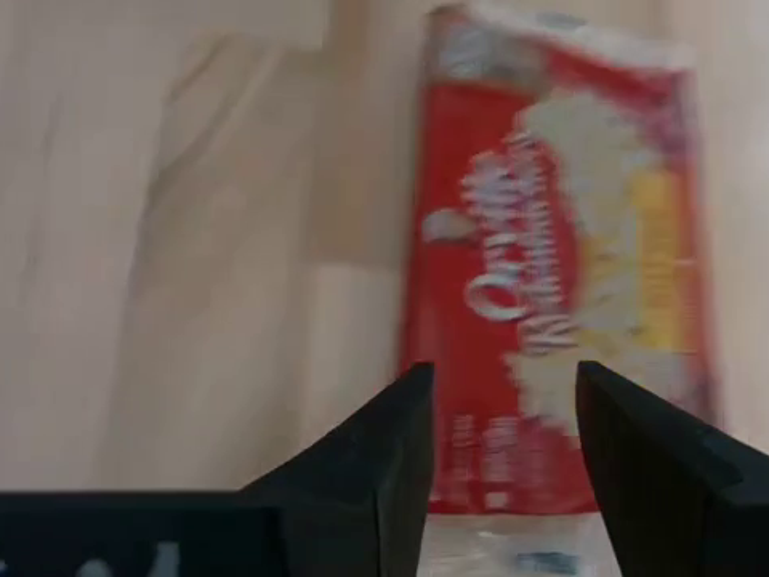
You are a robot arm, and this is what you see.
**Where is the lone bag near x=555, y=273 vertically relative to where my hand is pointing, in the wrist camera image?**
up 0.5 centimeters

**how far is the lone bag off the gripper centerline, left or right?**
right 1.7 centimeters

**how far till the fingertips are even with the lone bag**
5.4 centimeters

